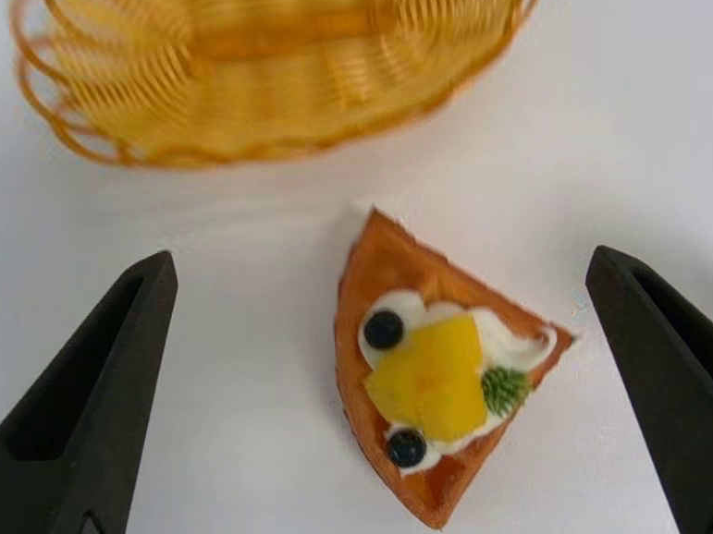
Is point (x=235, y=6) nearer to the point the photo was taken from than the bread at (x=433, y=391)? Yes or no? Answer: No.
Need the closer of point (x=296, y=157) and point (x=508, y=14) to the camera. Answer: Point (x=508, y=14).
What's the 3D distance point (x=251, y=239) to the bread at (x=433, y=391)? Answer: 10.9 centimetres.
